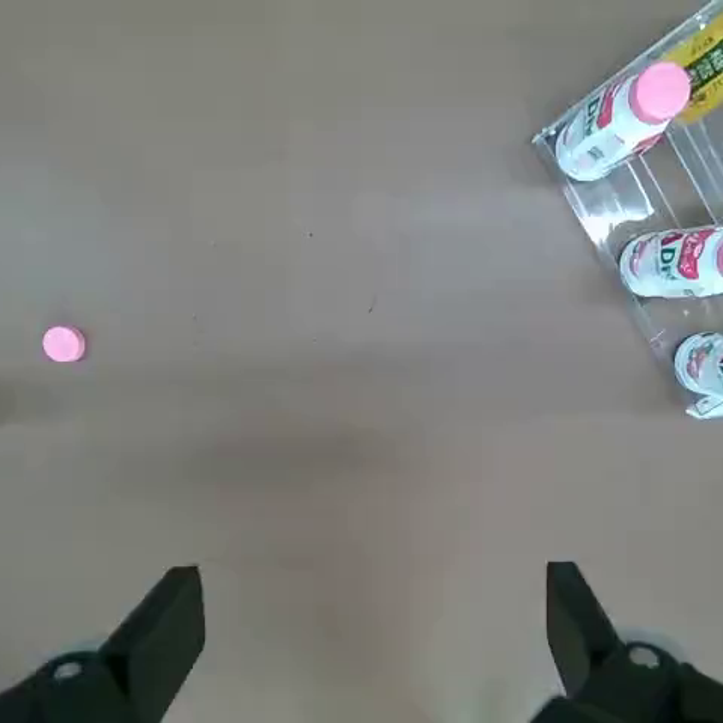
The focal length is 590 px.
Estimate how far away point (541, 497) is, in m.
0.66
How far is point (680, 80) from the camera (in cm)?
41.0
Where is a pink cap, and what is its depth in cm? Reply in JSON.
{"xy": [661, 86], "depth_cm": 41.3}
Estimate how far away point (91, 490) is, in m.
0.66
